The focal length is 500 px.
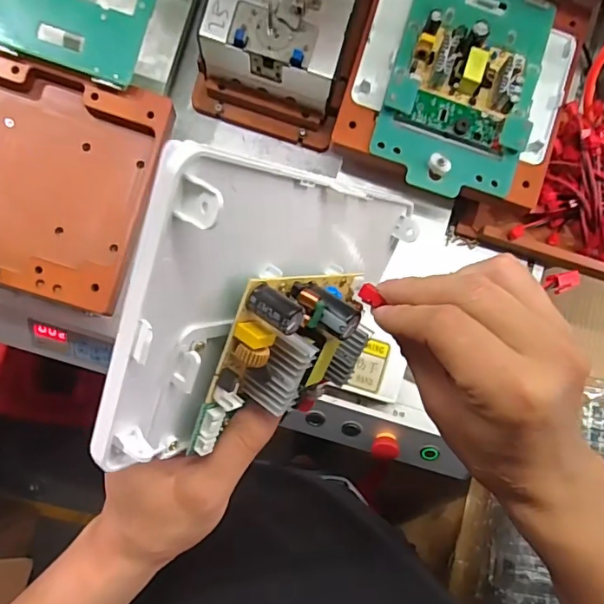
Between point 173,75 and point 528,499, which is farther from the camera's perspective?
point 173,75

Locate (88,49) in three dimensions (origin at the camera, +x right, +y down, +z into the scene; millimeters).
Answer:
(-183, -209, 474)

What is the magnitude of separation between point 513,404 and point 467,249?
1.203ft

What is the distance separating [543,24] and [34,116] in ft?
1.55

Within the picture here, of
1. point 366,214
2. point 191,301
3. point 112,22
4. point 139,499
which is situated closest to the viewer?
point 191,301

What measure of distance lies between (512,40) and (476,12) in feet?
0.14

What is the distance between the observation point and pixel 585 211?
507mm

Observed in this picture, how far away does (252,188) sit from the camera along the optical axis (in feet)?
0.61

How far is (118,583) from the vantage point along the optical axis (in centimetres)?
25.1

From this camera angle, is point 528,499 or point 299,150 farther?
point 299,150

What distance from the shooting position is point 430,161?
47.1cm

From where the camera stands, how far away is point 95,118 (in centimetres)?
48.1

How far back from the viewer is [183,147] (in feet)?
0.52

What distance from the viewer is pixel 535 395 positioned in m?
0.20

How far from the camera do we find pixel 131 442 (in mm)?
190

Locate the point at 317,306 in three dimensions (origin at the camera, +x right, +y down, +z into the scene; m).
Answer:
(0.007, 0.004, 0.218)

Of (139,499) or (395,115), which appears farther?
(395,115)

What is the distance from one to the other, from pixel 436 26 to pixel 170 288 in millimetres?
417

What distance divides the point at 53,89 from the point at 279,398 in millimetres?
406

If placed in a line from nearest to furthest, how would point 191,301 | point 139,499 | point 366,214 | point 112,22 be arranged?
point 191,301 → point 139,499 → point 366,214 → point 112,22

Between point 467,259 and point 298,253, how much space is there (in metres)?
0.36

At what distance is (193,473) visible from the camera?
230 millimetres

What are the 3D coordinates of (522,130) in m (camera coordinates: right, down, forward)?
(0.196, -0.145, 0.471)
